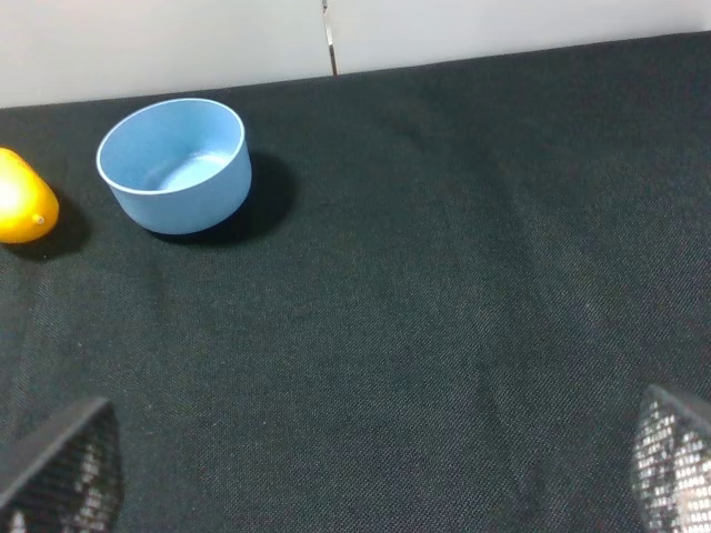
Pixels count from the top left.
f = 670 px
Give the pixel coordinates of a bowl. (183, 204)
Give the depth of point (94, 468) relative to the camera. around 98mm
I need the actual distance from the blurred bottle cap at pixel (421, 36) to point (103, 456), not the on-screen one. no blurred bottle cap in view
